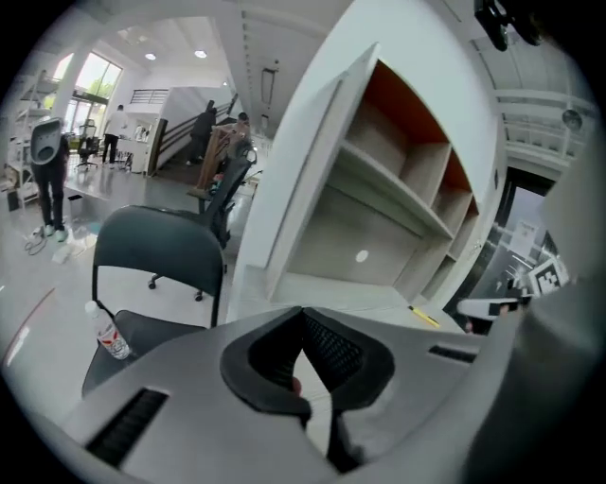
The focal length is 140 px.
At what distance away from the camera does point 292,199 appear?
332 mm

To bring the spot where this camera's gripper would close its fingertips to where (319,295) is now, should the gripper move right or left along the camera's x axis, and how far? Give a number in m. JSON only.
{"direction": "right", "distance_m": 0.041}

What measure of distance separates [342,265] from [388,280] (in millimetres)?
317

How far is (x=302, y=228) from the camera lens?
24.6 cm

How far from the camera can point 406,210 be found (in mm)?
433

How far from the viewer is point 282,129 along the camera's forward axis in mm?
279

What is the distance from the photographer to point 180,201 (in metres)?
1.96

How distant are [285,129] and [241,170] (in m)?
0.60

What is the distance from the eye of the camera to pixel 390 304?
47.3 centimetres

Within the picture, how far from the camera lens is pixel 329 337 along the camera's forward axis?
7.1 cm

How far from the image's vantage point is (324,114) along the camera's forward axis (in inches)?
10.41

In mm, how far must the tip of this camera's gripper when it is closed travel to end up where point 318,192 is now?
176

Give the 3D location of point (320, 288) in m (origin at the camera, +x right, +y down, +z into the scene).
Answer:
(0.056, 0.149, 0.425)

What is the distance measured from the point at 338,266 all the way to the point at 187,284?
484 millimetres

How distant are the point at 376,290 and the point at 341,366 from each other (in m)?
0.58

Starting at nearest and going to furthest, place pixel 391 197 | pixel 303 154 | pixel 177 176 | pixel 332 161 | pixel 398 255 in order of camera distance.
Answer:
pixel 332 161 → pixel 303 154 → pixel 391 197 → pixel 398 255 → pixel 177 176

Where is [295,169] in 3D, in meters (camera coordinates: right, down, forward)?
(-0.015, -0.166, 0.312)

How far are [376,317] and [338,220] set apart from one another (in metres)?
0.32

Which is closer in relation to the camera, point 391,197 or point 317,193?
point 317,193

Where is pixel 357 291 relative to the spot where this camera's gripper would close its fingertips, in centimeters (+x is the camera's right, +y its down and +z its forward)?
(19.3, 13.4, 37.5)

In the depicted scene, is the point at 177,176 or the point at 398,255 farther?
the point at 177,176

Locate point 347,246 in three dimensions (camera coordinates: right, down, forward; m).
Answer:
(0.153, 0.019, 0.464)

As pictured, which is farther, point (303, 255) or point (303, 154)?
point (303, 255)

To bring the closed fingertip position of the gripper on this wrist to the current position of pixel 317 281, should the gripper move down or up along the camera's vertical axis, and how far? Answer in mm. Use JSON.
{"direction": "down", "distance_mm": 81}

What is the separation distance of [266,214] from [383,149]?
391 millimetres

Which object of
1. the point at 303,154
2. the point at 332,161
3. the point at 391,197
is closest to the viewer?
the point at 332,161

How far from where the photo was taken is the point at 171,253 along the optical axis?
1.022 ft
